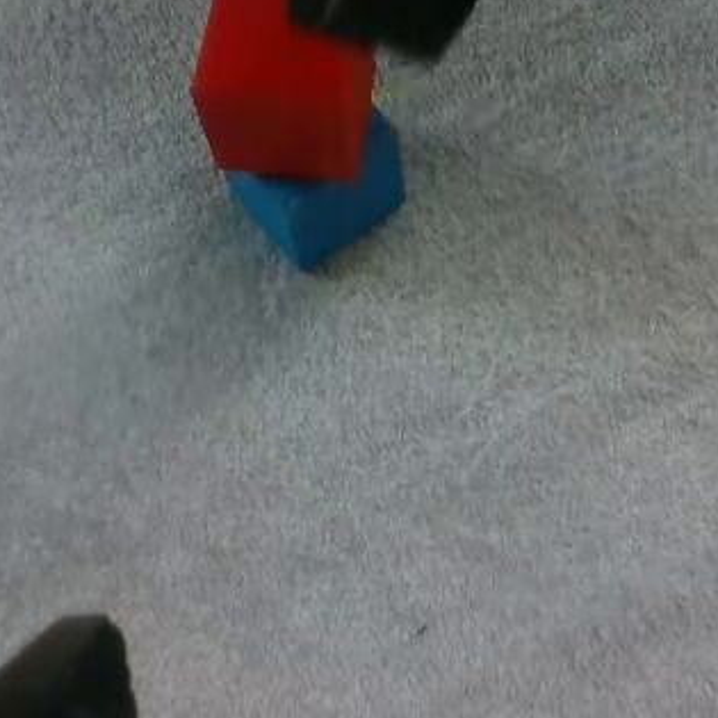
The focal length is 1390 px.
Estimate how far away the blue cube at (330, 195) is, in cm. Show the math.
Physical size ≈ 4.0 cm
Edges: (260, 225), (401, 166)
Size in the image = √((401 − 260)² + (225 − 166)²) = 153 px
Distance from the camera = focal length × physical size / size in the image = 1390 × 4.0 / 153 = 36.3 cm
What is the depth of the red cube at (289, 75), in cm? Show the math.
Physical size ≈ 4.1 cm
Edges: (197, 64), (371, 85)
Size in the image = √((371 − 197)² + (85 − 64)²) = 175 px
Distance from the camera = focal length × physical size / size in the image = 1390 × 4.1 / 175 = 32.6 cm
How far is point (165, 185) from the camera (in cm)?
37.9
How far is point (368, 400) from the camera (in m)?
0.354
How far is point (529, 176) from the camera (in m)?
0.380
